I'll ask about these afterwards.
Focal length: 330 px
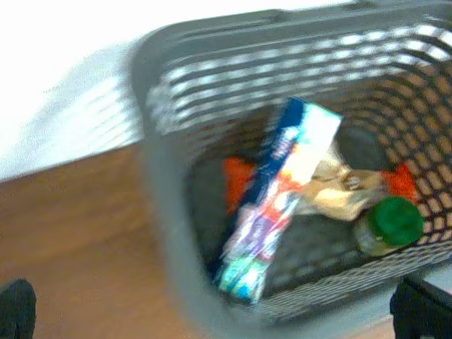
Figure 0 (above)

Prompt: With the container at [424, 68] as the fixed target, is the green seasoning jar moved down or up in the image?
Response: up

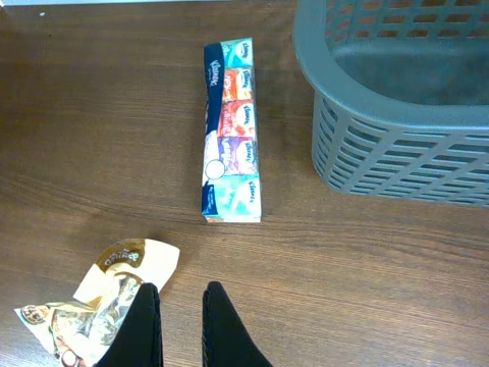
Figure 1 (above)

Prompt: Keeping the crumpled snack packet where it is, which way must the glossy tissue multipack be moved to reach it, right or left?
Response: left

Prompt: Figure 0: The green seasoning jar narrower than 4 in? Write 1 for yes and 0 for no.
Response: 1

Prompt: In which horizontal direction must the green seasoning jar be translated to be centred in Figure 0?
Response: left

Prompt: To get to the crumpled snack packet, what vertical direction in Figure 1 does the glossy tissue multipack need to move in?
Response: down

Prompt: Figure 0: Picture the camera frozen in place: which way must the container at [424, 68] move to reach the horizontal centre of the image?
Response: left

